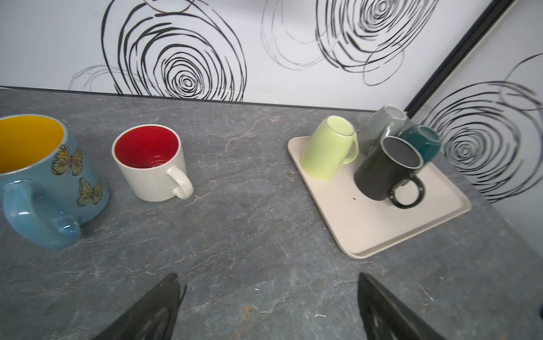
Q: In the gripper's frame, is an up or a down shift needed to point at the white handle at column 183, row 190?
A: Down.
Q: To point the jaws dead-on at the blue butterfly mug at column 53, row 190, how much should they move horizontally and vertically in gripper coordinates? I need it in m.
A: 0.234 m left / 0.021 m down.
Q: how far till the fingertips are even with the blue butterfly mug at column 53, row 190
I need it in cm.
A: 11.2 cm.
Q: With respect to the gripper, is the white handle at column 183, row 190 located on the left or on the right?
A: Left.
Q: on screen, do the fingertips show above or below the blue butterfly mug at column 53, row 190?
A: Below.
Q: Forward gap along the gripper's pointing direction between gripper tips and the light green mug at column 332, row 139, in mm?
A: 264 mm.
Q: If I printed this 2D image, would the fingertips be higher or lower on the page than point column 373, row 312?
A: Higher.
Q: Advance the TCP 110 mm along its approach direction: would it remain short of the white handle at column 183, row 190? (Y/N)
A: Y.
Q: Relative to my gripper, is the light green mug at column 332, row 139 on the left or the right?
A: Right.
